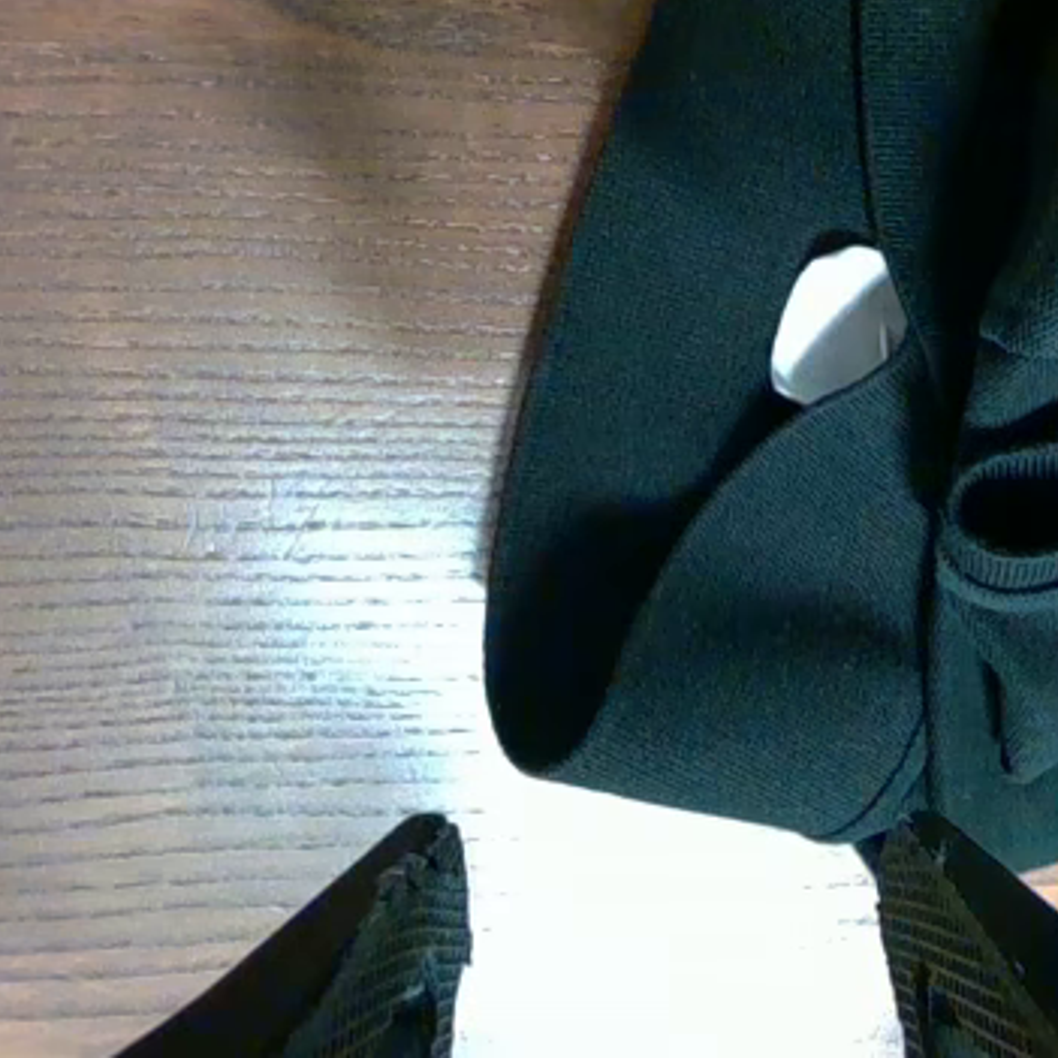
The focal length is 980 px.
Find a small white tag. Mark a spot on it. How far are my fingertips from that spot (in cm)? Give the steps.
Where the fingertips would meet: pixel (668, 863), depth: about 9.5 cm
Small white tag: pixel (836, 321), depth: about 16.6 cm
Forward = object depth - fingertip depth = 16.6 - 9.5 = 7.1 cm
Right of the fingertips: about 2.8 cm
Down from the fingertips: about -6.7 cm
Straight-line distance = sqrt(forward^2 + right^2 + down^2) = sqrt(7.1^2 + 2.8^2 + (-6.7)^2) = 10.2 cm
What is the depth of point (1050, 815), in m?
0.193
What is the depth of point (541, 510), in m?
0.171
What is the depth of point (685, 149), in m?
0.154
